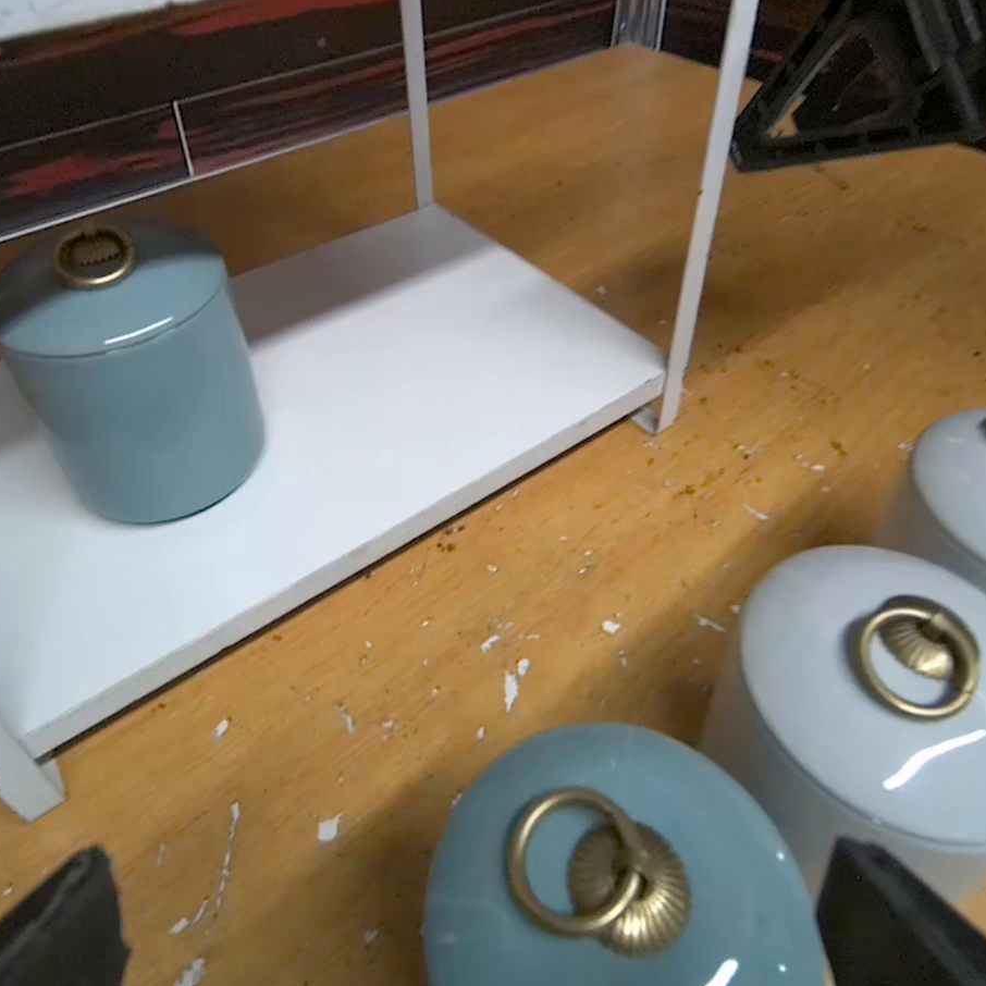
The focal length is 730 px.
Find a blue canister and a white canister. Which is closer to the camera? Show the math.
Blue canister: at (113, 324), depth ~ 21.6 cm
White canister: at (933, 764), depth ~ 15.3 cm
Compare the depths: 15.3 < 21.6
Closer to the camera: white canister
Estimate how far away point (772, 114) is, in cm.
25.2
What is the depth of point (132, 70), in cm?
53.1
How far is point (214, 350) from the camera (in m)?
0.241
